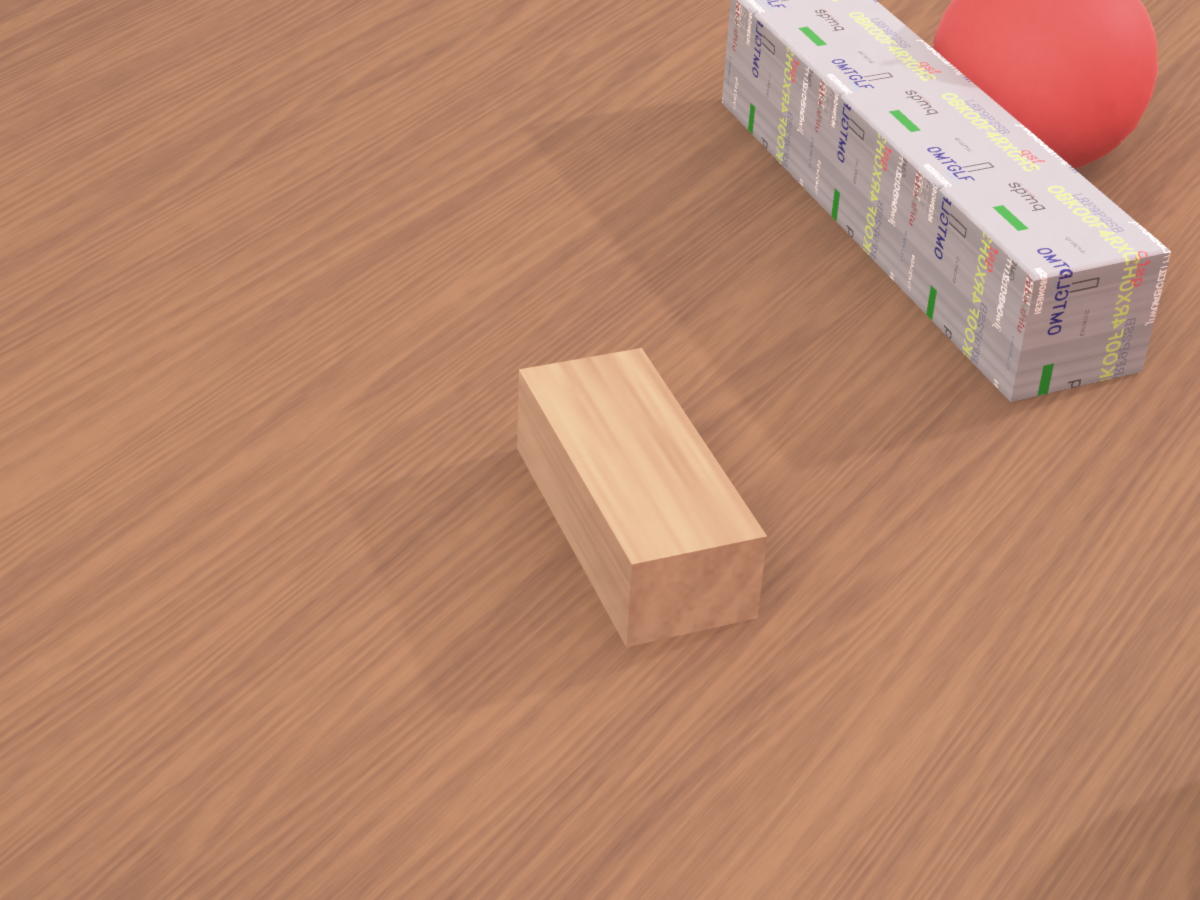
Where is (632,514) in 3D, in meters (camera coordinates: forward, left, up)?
(0.485, -0.007, -0.015)

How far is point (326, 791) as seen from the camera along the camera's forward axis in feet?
1.464

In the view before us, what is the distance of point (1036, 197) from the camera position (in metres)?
0.578

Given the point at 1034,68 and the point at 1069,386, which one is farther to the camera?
the point at 1034,68

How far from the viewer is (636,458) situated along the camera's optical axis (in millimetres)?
502

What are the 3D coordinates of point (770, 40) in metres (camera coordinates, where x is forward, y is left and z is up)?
(0.657, -0.053, 0.128)

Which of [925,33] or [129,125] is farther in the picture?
[925,33]

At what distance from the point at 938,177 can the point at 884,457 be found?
8.8 cm

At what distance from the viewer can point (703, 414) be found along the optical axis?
1.837ft

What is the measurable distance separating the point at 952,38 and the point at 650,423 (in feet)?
0.666

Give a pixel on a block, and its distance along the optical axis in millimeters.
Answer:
[639, 497], 490 millimeters

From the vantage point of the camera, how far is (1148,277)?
1.845 ft

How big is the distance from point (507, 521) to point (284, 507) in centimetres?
5.5

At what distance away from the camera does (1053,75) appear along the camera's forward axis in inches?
24.75

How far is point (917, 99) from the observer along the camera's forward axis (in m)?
0.622

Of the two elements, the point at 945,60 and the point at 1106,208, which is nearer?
the point at 1106,208

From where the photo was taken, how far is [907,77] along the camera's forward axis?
0.633 metres

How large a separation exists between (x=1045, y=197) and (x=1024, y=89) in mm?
66
